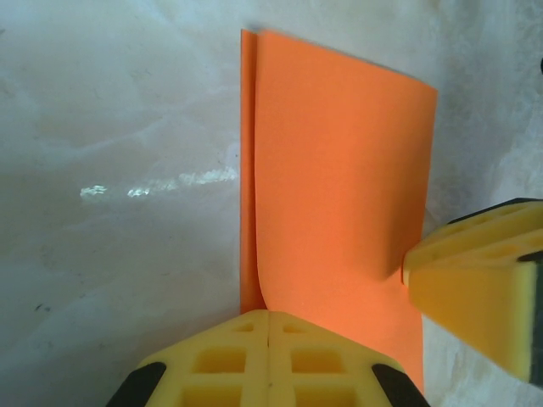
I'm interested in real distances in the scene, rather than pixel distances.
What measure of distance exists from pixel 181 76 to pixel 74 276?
4.9 centimetres

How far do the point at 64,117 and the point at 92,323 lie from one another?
41mm

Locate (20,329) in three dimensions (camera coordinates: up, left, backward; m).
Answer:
(-0.023, 0.045, -0.060)

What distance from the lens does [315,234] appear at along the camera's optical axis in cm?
10.6

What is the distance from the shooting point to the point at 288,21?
0.10 meters

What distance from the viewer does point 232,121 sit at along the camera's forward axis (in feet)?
0.28

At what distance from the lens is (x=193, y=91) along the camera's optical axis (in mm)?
79

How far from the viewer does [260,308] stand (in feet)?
0.31

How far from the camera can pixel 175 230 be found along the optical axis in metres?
0.08

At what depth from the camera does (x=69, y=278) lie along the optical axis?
0.07 m

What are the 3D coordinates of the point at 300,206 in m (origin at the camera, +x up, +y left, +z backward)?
(0.000, -0.011, -0.101)

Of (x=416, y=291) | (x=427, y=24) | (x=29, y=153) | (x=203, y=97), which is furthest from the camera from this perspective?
(x=427, y=24)

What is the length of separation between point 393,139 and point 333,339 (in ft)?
0.28

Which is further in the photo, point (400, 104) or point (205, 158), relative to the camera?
point (400, 104)

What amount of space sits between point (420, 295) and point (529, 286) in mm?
40

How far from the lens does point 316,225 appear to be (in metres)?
0.11

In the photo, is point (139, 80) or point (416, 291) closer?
point (139, 80)
